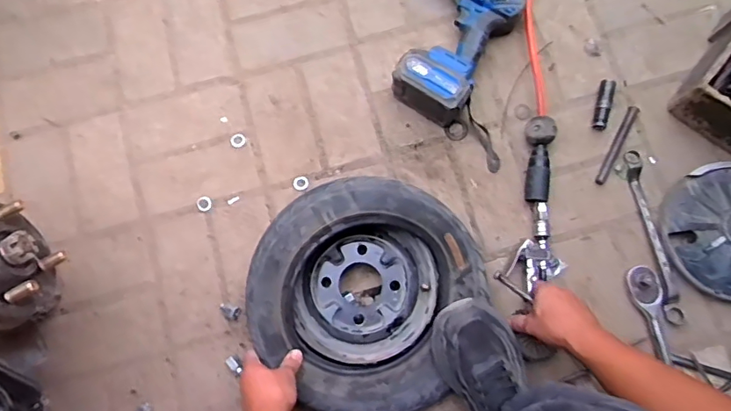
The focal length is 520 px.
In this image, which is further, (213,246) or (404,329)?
(213,246)

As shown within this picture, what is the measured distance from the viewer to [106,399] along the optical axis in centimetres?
75.2

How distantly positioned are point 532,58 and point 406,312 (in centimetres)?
45.1

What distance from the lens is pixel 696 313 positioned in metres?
0.742

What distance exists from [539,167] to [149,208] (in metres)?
0.607

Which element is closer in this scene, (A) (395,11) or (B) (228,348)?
(B) (228,348)

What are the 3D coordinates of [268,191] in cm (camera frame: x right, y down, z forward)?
(-15.3, -2.3, 81.7)

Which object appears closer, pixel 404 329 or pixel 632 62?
pixel 404 329

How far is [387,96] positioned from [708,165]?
1.629 ft

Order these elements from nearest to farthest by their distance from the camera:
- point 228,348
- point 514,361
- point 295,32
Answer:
point 514,361 < point 228,348 < point 295,32

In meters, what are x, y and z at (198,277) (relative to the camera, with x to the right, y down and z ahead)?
(-0.255, 0.109, 0.789)

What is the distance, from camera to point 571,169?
0.814m

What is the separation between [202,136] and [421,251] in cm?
39.9

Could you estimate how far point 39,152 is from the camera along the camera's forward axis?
83.3 centimetres

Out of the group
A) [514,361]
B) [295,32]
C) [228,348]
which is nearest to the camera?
[514,361]

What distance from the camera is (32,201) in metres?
0.809

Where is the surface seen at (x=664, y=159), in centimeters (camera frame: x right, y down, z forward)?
(46.8, -7.2, 80.9)

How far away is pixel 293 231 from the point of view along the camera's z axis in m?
0.700

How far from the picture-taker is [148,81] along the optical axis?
0.860m

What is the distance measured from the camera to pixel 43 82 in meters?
0.862

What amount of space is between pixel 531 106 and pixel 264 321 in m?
0.531

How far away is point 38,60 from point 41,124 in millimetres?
114

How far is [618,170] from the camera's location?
809 mm
